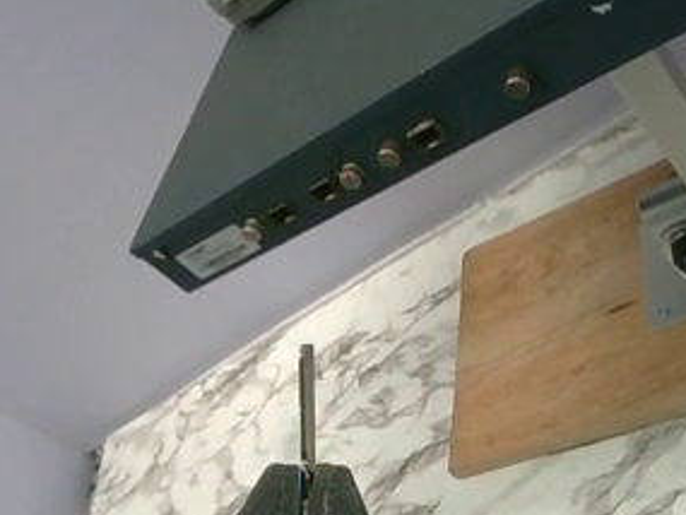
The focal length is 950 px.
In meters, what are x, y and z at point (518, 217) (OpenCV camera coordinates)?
(0.155, -0.034, 0.842)

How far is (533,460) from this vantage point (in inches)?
26.54

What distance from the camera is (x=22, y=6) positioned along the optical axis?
773 millimetres

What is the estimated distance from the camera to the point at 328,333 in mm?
948

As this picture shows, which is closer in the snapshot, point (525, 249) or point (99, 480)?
point (525, 249)

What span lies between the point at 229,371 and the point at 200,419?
6.2 centimetres

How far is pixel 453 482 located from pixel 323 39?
36.6 cm

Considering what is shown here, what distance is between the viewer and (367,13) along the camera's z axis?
1.598 ft

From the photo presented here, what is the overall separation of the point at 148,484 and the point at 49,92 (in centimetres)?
44.4

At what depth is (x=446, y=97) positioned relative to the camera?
404 mm

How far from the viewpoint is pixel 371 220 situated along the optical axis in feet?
3.047

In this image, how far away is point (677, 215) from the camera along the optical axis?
2.012 feet

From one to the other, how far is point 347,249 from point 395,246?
4.8 cm

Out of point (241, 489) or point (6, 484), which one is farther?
point (6, 484)

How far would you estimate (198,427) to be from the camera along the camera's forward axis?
3.373 ft

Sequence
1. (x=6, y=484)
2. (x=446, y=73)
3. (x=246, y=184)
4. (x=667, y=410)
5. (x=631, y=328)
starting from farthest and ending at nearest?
(x=6, y=484)
(x=631, y=328)
(x=667, y=410)
(x=246, y=184)
(x=446, y=73)

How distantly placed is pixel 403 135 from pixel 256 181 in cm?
8.0

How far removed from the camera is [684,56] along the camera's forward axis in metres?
0.787

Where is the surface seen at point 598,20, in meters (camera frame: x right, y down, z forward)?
(0.096, -0.088, 0.364)

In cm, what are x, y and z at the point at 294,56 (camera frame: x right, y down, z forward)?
(-2.6, -10.7, 52.5)

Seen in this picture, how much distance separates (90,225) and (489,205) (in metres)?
0.386

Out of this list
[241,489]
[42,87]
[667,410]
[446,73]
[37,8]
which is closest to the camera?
[446,73]

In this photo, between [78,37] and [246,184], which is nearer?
[246,184]
